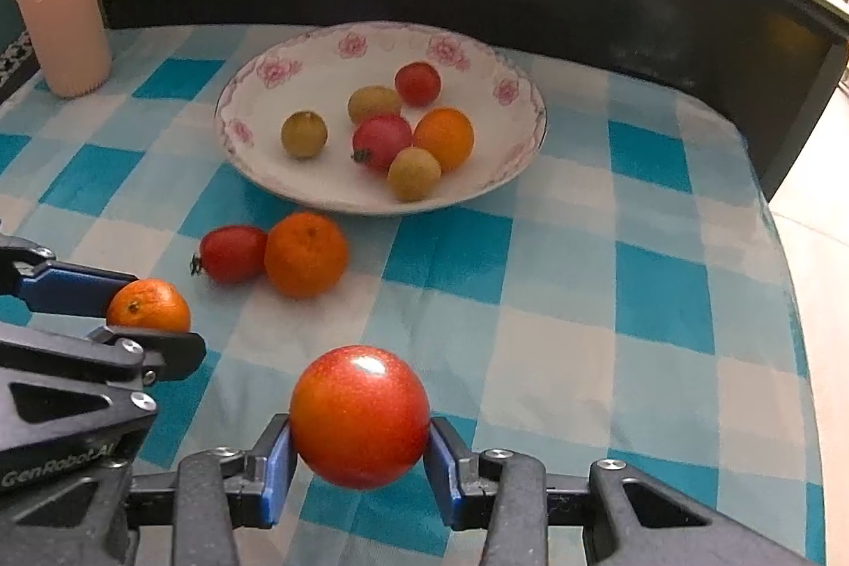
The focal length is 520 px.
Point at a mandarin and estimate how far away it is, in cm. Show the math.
Position in the image: (306, 247)
Edge pixels: (306, 212), (306, 297)
Apparent span = 297 - 212 = 85 px
Actual span: about 3.7 cm
Distance = focal length * actual span / apparent span = 520 * 3.7 / 85 = 22.6 cm
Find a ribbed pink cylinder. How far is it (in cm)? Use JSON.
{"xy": [66, 26], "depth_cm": 29.2}
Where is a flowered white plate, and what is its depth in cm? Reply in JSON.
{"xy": [314, 70], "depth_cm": 31.4}
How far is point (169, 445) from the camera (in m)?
0.196
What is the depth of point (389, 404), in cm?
12.5
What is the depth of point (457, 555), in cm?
16.9
